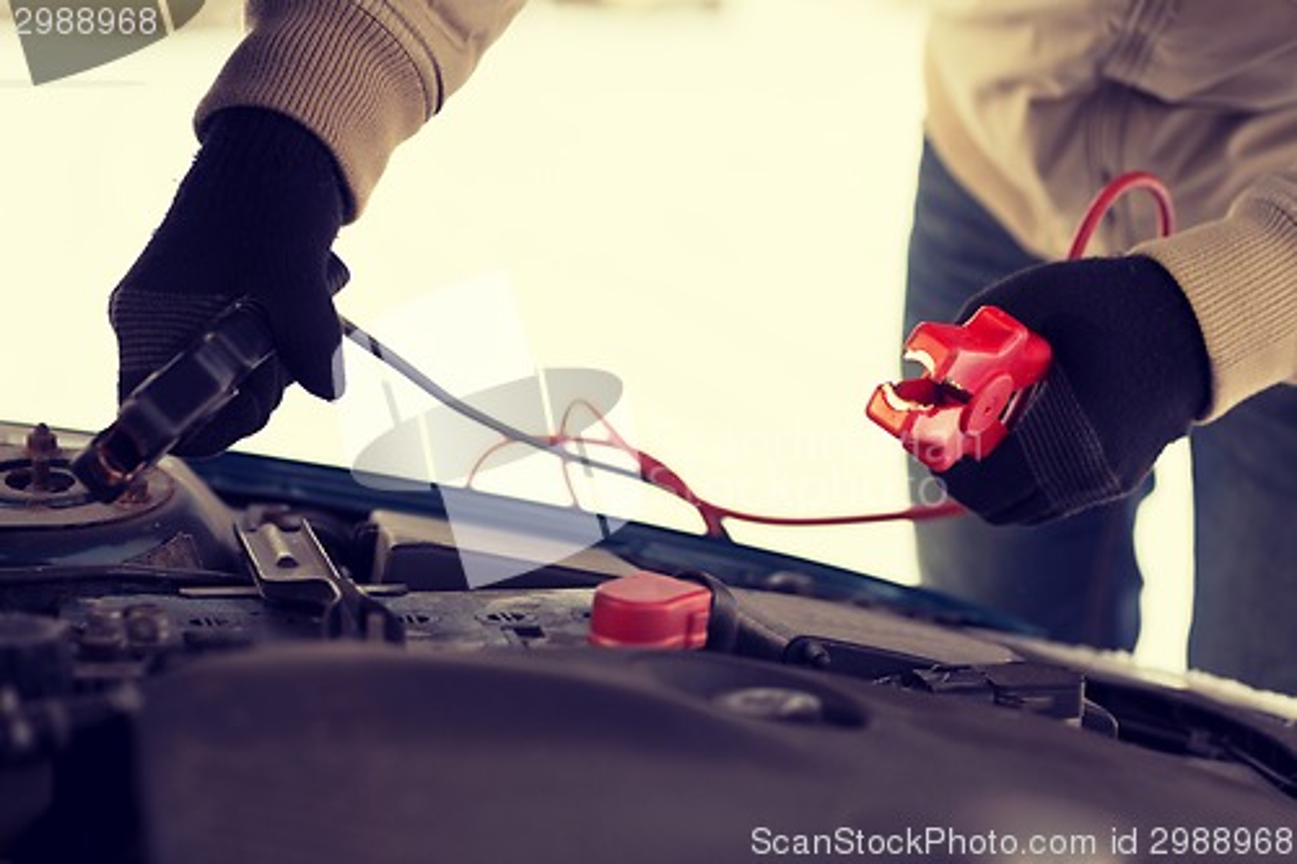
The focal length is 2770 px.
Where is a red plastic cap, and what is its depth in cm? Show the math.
Location: (649, 613)
Edges: (590, 613), (709, 613)
Size in pixels = 709 − 590 = 119 px
Physical size ≈ 5.4 cm
Depth = focal length × physical size / size in pixels = 2770 × 5.4 / 119 = 125.7 cm
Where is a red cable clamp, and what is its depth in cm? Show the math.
Location: (961, 387)
Edges: (901, 439), (1028, 330)
Size in pixels = √((1028 − 901)² + (439 − 330)²) = 167 px
Physical size ≈ 8.1 cm
Depth = focal length × physical size / size in pixels = 2770 × 8.1 / 167 = 134.4 cm
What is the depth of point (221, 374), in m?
1.307
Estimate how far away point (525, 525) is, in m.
1.531
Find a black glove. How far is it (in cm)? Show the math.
Location: (242, 255)
Edges: (195, 455), (278, 115)
Size in pixels = √((278 − 195)² + (455 − 115)²) = 350 px
Physical size ≈ 17.9 cm
Depth = focal length × physical size / size in pixels = 2770 × 17.9 / 350 = 141.7 cm
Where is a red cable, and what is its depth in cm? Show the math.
Location: (914, 515)
Edges: (468, 483), (1173, 224)
Size in pixels = √((1173 − 468)² + (483 − 224)²) = 751 px
Physical size ≈ 44.1 cm
Depth = focal length × physical size / size in pixels = 2770 × 44.1 / 751 = 162.7 cm
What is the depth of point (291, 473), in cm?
160.6
